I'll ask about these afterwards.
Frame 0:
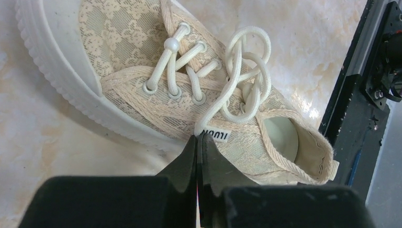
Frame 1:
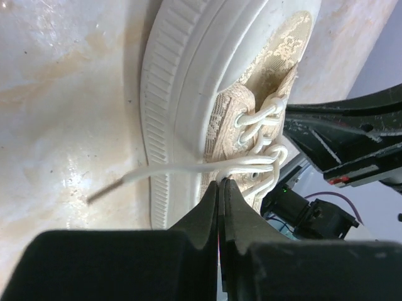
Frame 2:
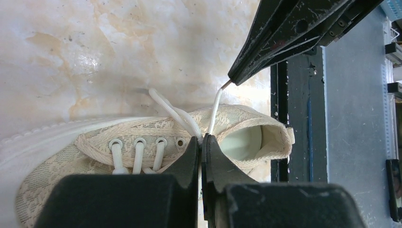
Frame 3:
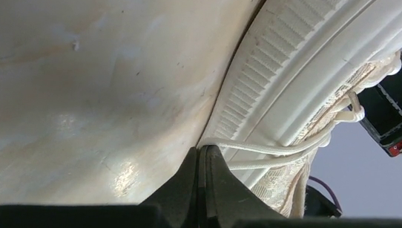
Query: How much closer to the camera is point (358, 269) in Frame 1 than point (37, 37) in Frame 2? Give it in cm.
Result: 12.8 centimeters
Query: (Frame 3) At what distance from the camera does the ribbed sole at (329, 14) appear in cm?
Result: 10.9 centimeters
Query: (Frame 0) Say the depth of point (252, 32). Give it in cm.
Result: 14.7 centimeters
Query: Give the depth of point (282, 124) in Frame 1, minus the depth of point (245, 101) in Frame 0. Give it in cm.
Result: 3.3 centimeters
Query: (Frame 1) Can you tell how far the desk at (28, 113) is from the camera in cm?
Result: 11.5 centimeters
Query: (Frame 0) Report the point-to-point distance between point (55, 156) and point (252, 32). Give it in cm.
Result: 15.8 centimeters
